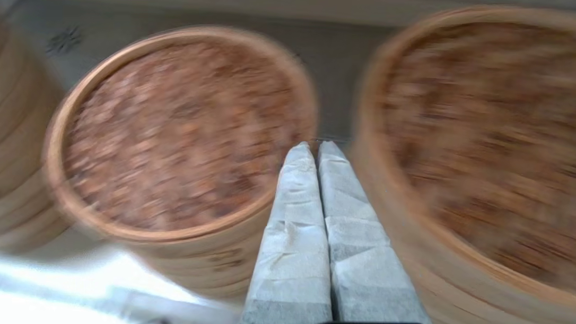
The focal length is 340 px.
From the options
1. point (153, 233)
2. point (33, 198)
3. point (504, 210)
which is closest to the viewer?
point (504, 210)

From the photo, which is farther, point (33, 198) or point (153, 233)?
point (33, 198)

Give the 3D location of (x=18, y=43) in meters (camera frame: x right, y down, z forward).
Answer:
(-0.340, -0.150, 0.425)

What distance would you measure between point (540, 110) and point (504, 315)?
145 mm

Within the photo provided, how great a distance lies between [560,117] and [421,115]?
94 millimetres

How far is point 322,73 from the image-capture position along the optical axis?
688mm

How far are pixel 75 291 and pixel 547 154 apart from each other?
1.967 ft

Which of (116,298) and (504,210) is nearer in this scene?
(504,210)

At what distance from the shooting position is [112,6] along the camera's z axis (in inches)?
35.16

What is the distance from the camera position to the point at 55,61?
804 mm

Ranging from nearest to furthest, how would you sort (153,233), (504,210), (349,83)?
(504,210) < (153,233) < (349,83)

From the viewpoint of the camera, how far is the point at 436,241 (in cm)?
20.6

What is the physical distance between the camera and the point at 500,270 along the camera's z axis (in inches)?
7.82

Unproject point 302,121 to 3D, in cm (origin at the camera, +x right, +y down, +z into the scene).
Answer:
(1.4, -4.1, 34.1)

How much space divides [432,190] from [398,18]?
0.588 m

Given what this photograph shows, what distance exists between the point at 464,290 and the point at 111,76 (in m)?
0.415

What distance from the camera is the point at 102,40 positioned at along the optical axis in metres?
0.827

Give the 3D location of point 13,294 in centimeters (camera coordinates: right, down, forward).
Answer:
(-42.7, 20.5, 52.1)

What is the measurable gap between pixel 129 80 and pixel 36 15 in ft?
2.563

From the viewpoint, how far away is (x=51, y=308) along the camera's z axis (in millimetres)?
501

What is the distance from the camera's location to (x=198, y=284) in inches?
14.05

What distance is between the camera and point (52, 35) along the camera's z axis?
2.823 feet

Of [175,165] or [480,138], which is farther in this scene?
[175,165]
